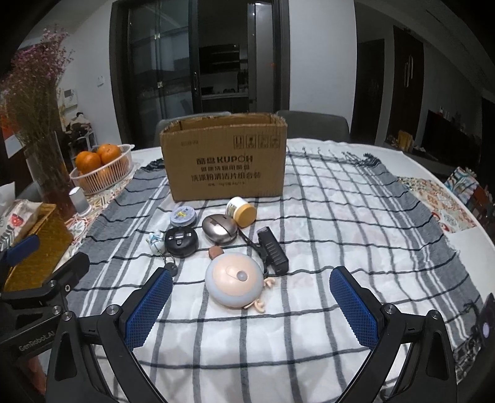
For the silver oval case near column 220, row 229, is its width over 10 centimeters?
No
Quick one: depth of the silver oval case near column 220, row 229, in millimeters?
286 millimeters
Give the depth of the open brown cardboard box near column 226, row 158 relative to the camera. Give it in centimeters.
33.1 centimeters
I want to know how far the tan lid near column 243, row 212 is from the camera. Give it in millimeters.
306 millimeters
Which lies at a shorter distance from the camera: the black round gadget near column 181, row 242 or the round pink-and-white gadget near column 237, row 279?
The round pink-and-white gadget
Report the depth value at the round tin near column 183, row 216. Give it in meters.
0.326 meters
